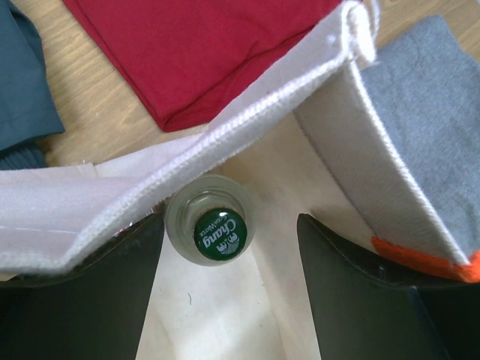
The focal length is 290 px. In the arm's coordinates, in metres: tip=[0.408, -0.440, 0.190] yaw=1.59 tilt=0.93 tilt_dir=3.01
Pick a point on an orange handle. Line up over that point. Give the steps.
Orange handle: pixel (421, 255)
Where the gripper would land: (229, 220)
Offset right in the image ≈ 0.037 m
Offset up in the image ≈ -0.004 m
Image right, in the arm's axes = (cos(yaw), sin(yaw)) = (cos(1.59), sin(1.59)) = (-0.019, 1.000)
Image up, in the arm's axes = (-sin(yaw), cos(yaw)) = (-1.000, -0.019)
Move = offset right × image right + offset up × image up = 0.037 × (-0.019, 1.000) + (-0.004) × (-1.000, -0.019) = (0.003, 0.037) m
New position = tip + move = (0.408, -0.440) + (0.003, 0.037) = (0.411, -0.403) m
Length of the move = √(0.003² + 0.037²) = 0.037 m
Lined up before moving (within 0.02 m)? 0.037 ≥ 0.02, so no
